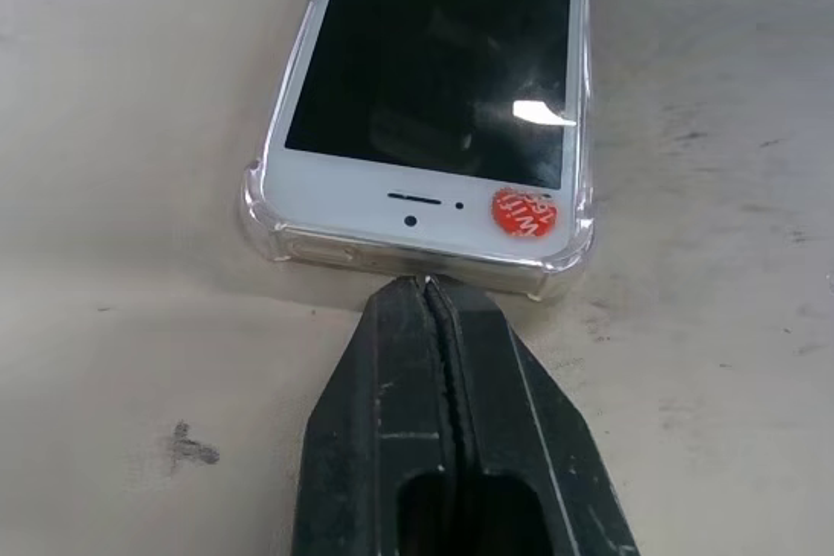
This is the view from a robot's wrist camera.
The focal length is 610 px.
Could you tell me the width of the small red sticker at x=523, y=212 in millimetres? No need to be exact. 11 mm.
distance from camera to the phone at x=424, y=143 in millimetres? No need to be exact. 110 mm.
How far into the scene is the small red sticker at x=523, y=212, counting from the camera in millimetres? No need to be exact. 103 mm.
